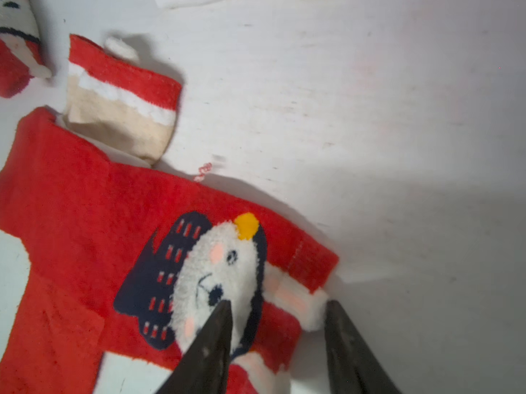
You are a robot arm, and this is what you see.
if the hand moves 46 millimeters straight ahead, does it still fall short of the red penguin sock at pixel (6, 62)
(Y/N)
Y
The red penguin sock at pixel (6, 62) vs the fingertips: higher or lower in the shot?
Higher
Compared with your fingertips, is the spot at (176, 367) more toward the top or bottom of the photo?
Bottom
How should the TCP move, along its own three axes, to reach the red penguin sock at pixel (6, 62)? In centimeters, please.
Left 16.5 centimeters; up 8.0 centimeters; forward 9.7 centimeters
